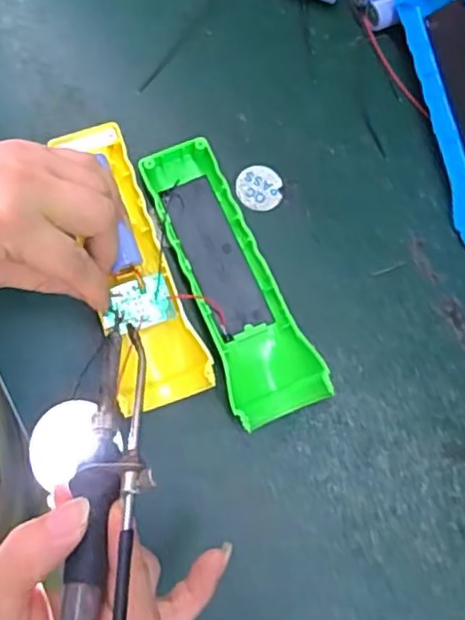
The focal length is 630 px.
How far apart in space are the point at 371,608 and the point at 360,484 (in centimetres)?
5.7

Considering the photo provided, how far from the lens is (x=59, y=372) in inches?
13.86

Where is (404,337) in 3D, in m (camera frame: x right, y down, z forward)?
(0.093, 0.011, 0.373)

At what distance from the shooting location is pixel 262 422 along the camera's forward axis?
35.0 cm

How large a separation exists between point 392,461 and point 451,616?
2.96 inches

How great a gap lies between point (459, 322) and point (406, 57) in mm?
160

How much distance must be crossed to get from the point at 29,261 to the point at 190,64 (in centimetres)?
17.8

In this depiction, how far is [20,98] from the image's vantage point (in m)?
0.360

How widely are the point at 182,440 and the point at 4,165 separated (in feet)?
0.565

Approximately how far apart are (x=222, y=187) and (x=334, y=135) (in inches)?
3.16

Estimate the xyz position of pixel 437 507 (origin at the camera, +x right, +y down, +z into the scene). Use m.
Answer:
(0.103, 0.097, 0.368)

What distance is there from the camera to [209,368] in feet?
1.091

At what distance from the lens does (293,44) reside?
38.4 centimetres

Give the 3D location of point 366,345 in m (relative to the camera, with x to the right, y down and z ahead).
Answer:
(0.071, 0.016, 0.370)

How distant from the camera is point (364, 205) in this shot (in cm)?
37.7

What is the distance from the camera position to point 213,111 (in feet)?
1.210

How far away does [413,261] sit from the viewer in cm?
37.8

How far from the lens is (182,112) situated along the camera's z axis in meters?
0.368
